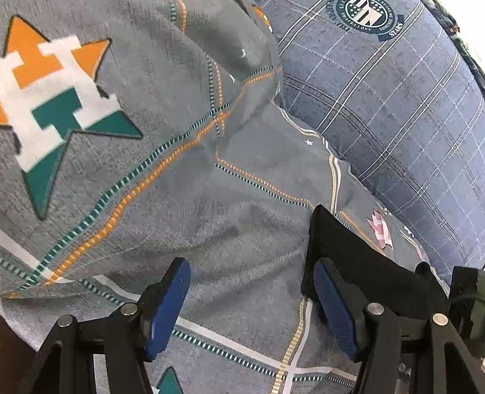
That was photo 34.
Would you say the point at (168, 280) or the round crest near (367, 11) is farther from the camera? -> round crest near (367, 11)
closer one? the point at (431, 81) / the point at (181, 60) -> point at (181, 60)
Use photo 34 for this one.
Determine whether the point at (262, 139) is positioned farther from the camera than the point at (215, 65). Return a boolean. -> true
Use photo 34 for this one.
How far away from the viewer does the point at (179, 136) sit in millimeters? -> 165
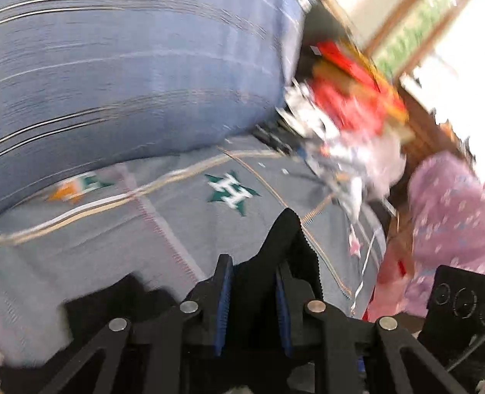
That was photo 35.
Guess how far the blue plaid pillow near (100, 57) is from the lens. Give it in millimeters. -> 227
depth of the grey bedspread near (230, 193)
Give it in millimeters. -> 411
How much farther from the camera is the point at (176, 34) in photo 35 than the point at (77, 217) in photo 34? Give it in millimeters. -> 200
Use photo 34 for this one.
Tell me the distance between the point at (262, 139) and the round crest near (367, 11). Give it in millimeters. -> 375
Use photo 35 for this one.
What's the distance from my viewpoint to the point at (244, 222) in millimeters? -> 378
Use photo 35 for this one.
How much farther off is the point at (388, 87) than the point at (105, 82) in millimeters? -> 314
